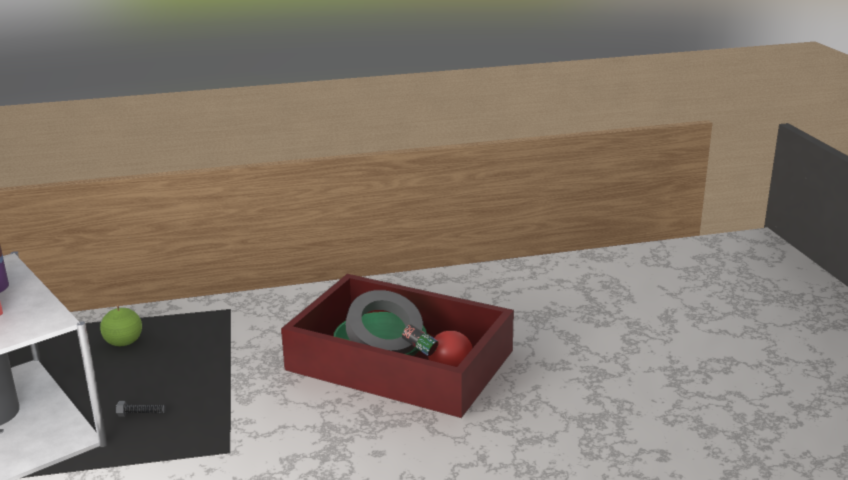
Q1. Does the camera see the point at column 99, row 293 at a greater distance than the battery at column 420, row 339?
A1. yes

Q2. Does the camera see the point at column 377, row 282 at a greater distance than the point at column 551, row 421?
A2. yes

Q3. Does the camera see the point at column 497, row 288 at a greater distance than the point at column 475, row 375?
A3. yes

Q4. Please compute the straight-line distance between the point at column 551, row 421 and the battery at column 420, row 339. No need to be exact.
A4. 0.2 m

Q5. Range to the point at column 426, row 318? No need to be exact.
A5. 1.6 m

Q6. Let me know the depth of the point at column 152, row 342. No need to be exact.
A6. 1.6 m

